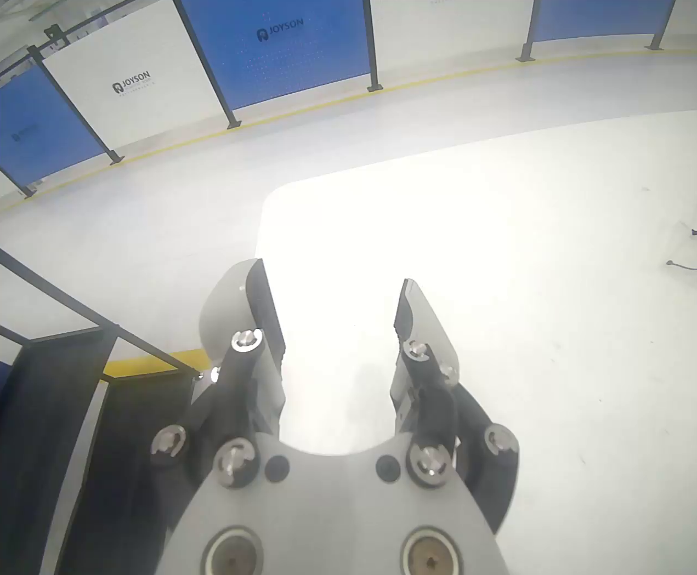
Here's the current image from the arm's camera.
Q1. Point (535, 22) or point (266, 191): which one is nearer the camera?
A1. Point (266, 191).

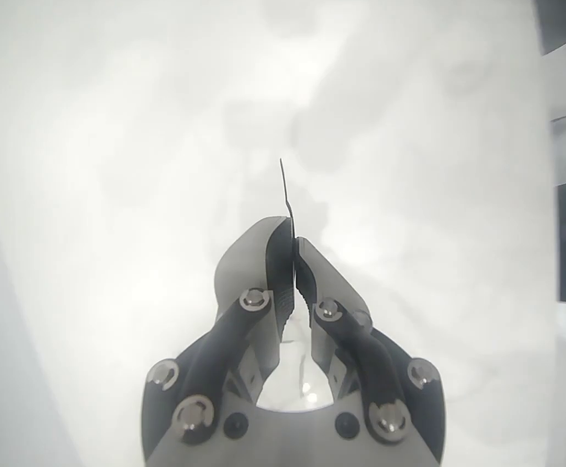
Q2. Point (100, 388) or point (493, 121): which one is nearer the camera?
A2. Point (493, 121).

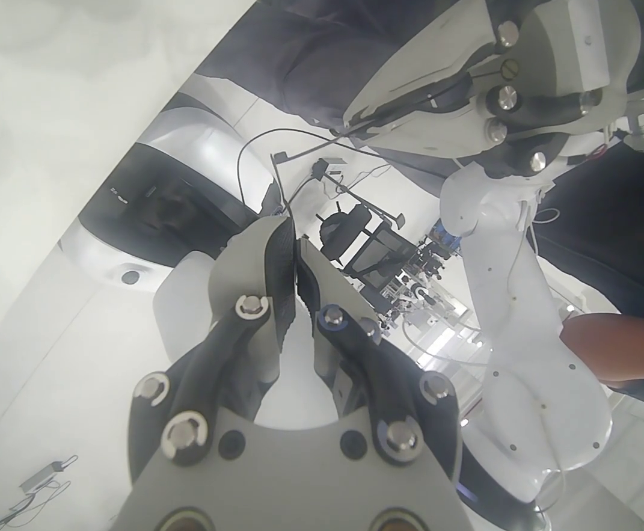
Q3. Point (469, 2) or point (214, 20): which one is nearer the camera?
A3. Point (469, 2).

